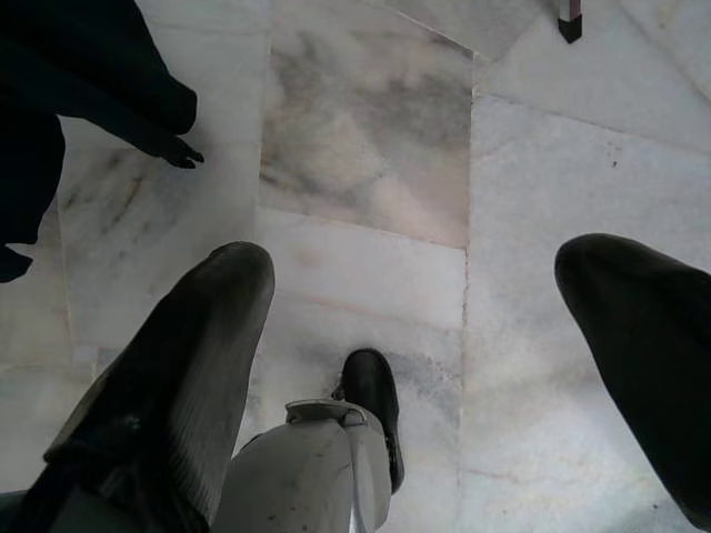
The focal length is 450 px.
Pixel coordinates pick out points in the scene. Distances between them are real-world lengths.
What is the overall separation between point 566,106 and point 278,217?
43.8 centimetres

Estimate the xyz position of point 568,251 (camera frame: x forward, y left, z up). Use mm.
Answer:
(100, -47, 2)

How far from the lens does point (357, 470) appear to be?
27.5 cm

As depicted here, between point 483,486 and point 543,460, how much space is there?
0.284ft

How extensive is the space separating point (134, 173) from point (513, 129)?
0.568m

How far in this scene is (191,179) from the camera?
2.232 ft

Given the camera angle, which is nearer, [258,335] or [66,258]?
[258,335]

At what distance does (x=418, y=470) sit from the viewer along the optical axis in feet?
1.991

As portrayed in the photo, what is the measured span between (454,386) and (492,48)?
0.483m

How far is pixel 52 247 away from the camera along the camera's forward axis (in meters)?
0.699

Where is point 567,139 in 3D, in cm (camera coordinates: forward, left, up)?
(63.2, -29.2, 16.9)

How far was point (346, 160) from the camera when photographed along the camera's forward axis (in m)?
0.657

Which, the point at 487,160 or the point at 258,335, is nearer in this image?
the point at 258,335

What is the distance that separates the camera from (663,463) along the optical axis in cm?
7.3

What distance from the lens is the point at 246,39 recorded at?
692 mm

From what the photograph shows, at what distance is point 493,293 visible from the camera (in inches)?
24.38

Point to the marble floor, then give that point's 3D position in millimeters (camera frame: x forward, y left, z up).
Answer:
[367, 156], at (654, -13, 151)
